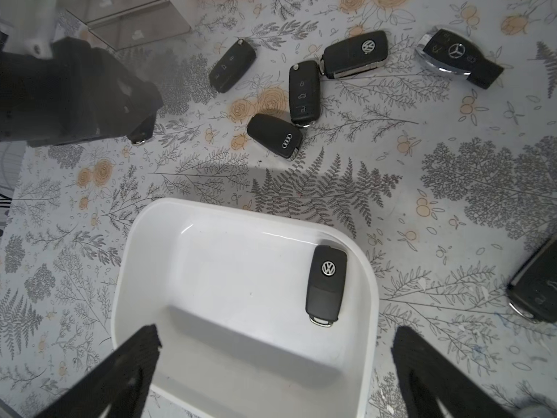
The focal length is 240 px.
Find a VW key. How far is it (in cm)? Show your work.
Position in the image: (326, 281)
Opposite edges: (308, 283), (344, 288)
Apparent size = sqrt((344 - 308)^2 + (288 - 283)^2) = 36 px
Real size ≈ 3.3 cm
Depth = focal length * real size / apparent size = 240 * 3.3 / 36 = 22.0 cm
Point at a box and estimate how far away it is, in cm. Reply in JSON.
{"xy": [141, 247], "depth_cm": 26.5}
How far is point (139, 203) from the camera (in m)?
0.34
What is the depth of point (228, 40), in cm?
32.9
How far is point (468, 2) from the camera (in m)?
0.24
